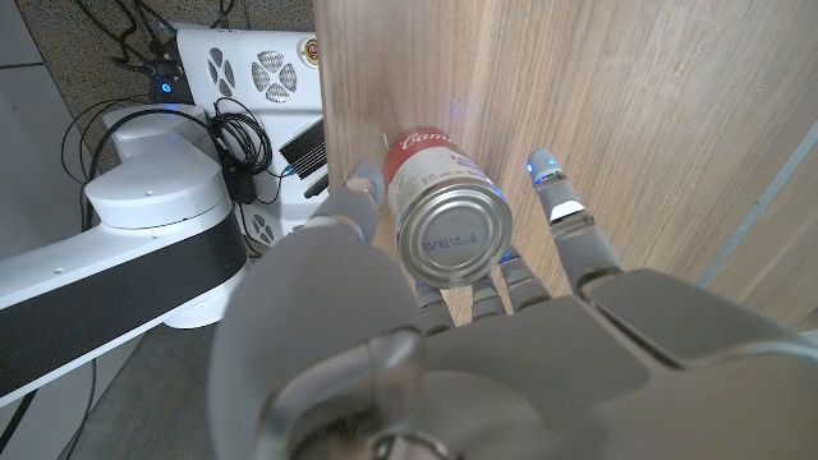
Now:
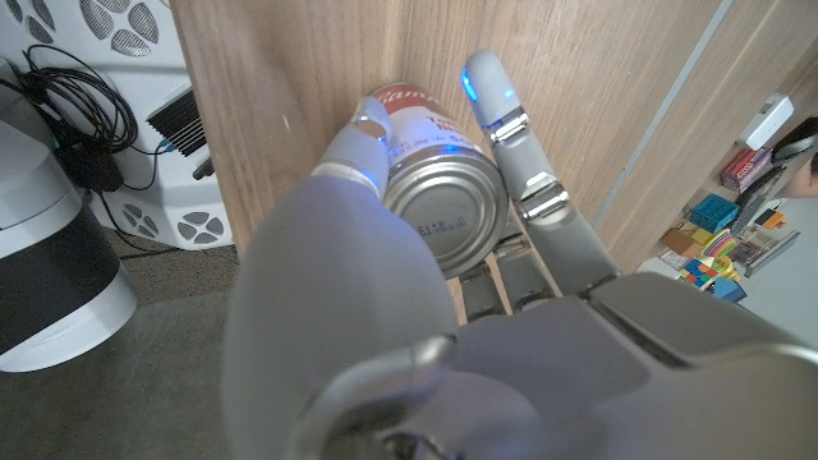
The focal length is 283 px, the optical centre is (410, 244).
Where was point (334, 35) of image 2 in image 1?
[431, 67]
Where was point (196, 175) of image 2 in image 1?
[306, 195]
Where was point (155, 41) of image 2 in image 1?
[293, 90]
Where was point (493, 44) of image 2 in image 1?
[582, 67]
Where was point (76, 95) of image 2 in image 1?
[238, 132]
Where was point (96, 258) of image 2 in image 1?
[232, 252]
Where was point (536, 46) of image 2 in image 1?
[631, 67]
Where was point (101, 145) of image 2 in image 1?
[247, 168]
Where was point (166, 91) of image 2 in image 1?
[295, 128]
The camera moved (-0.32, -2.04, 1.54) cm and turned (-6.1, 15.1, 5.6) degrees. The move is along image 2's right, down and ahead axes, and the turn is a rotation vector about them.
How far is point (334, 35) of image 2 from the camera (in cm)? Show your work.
Match in image 1: (431, 67)
Lens distortion: small, but non-square pixels can throw off triangulation
Depth ~ 16.6 cm
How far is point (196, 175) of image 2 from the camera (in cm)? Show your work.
Match in image 1: (306, 195)
Lens distortion: small
With the camera's turn undone = (306, 195) rotated by (6.1, -15.1, -5.6) degrees = (199, 169)
Parallax in y = 169 - 175 = -6 px, too small to triangulate
Depth ~ 64.3 cm
